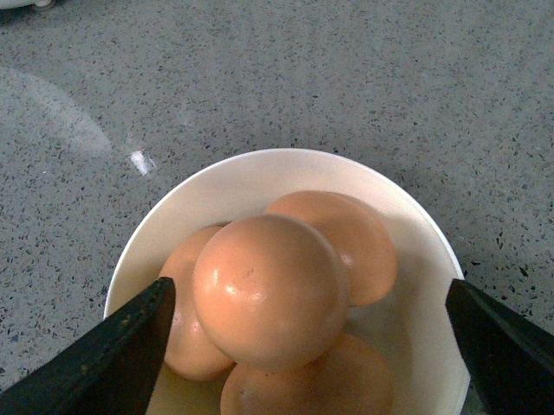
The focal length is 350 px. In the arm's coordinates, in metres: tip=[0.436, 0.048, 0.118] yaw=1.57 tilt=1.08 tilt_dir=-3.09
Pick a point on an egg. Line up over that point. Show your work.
Egg: at (270, 285)
Going straight down, the gripper lands at: (304, 288)
Error right in the picture ≈ -0.008 m
Error up in the picture ≈ -0.006 m
Picture right, in the arm's axes = (cos(yaw), sin(yaw)) = (cos(1.57), sin(1.57)) = (0.001, 1.000)
Picture up, in the arm's axes = (-sin(yaw), cos(yaw)) = (-1.000, 0.001)
Move = error right * picture right + error up * picture up = -0.008 * (0.001, 1.000) + (-0.006) * (-1.000, 0.001) = (0.006, -0.008) m
Target = tip + move = (0.436, 0.048) + (0.006, -0.008) = (0.442, 0.040) m
Length of the move = sqrt(0.006^2 + (-0.008)^2) = 0.010 m
Lined up before moving (within 0.02 m)? 0.010 < 0.02, so yes
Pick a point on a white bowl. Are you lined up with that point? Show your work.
White bowl: at (270, 176)
Going straight down, the gripper lands at: (304, 288)
Error right in the picture ≈ -0.012 m
Error up in the picture ≈ 0.051 m
Picture right, in the arm's axes = (cos(yaw), sin(yaw)) = (cos(1.57), sin(1.57)) = (0.001, 1.000)
Picture up, in the arm's axes = (-sin(yaw), cos(yaw)) = (-1.000, 0.001)
Move = error right * picture right + error up * picture up = -0.012 * (0.001, 1.000) + 0.051 * (-1.000, 0.001) = (-0.051, -0.012) m
Target = tip + move = (0.436, 0.048) + (-0.051, -0.012) = (0.385, 0.036) m
Length of the move = sqrt((-0.051)^2 + (-0.012)^2) = 0.052 m
Lined up (within 0.02 m)? 0.052 >= 0.02, so no
